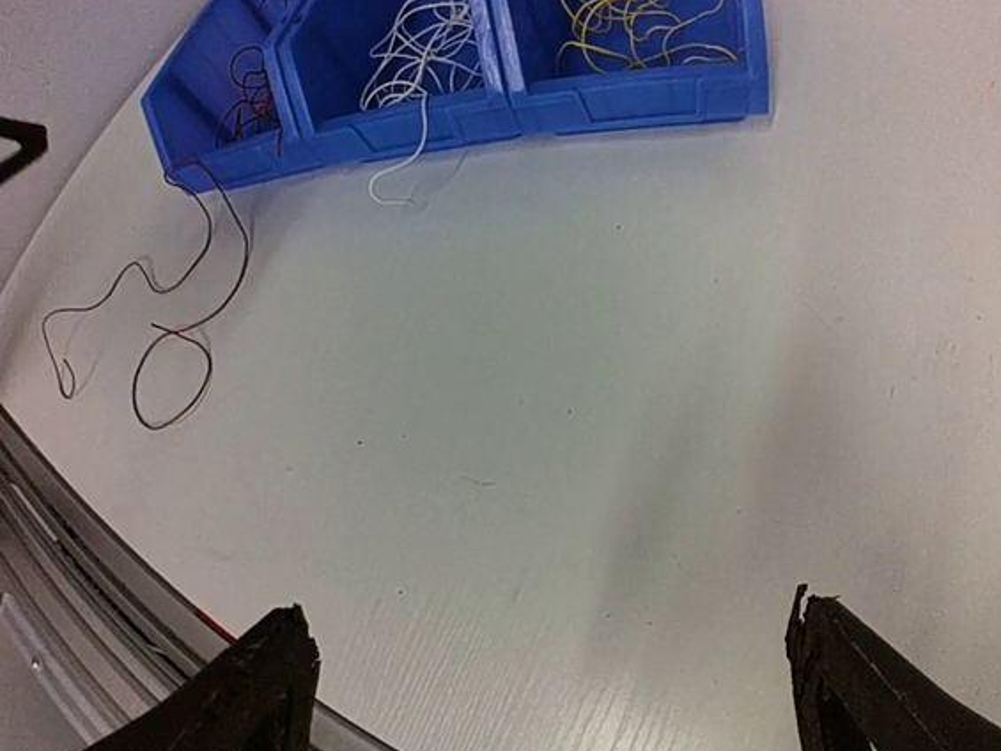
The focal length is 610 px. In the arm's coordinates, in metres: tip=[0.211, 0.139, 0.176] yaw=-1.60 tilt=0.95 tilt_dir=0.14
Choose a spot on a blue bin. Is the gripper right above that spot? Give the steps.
Blue bin: pixel (557, 92)
Where the gripper would land: (650, 629)
Gap right in the image: about -0.023 m
Gap up in the image: about 0.284 m
Image right, in the arm's axes = (cos(yaw), sin(yaw)) = (cos(-1.60), sin(-1.60)) = (-0.029, -1.000)
Image up, in the arm's axes = (-sin(yaw), cos(yaw)) = (1.000, -0.029)
Move = gap right * image right + gap up * image up = -0.023 * (-0.029, -1.000) + 0.284 * (1.000, -0.029) = (0.285, 0.015) m
Target = tip + move = (0.211, 0.139) + (0.285, 0.015) = (0.496, 0.154) m
Distance to move = sqrt(0.285^2 + 0.015^2) = 0.285 m
Lined up (within 0.02 m)? 0.285 >= 0.02, so no
